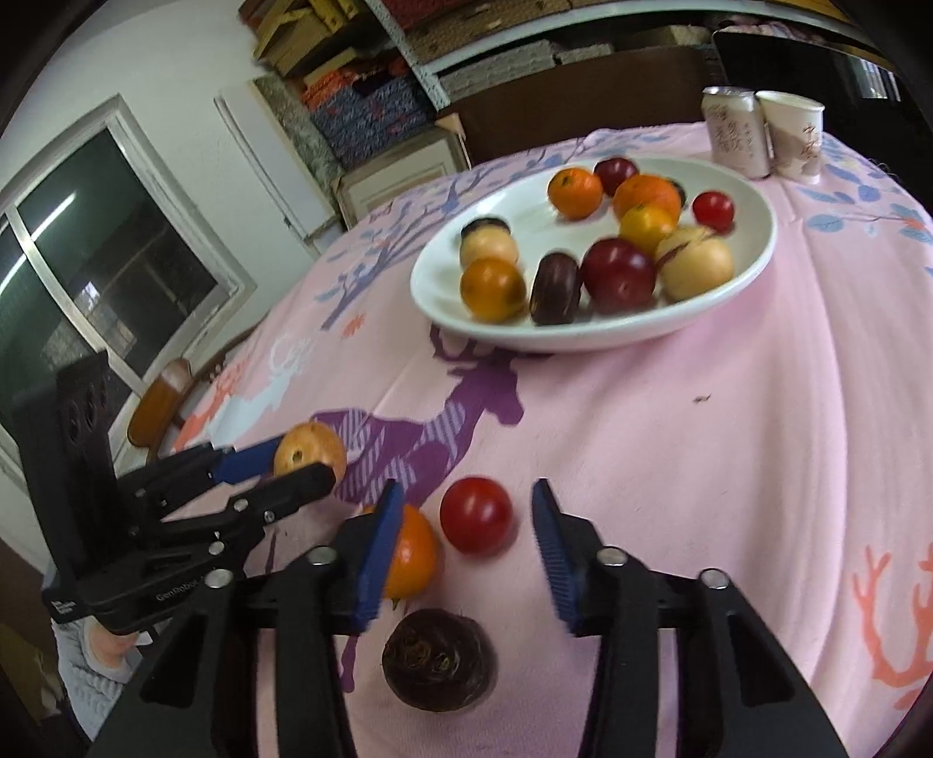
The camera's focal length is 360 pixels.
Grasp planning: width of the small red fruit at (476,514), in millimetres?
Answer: roughly 29 millimetres
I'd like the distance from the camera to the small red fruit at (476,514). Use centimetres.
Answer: roughly 12.1 centimetres
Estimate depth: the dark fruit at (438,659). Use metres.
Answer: roughly 0.094 metres
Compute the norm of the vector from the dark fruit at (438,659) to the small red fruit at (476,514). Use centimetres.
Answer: roughly 5.3 centimetres
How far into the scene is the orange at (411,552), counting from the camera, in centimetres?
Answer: roughly 12.4 centimetres
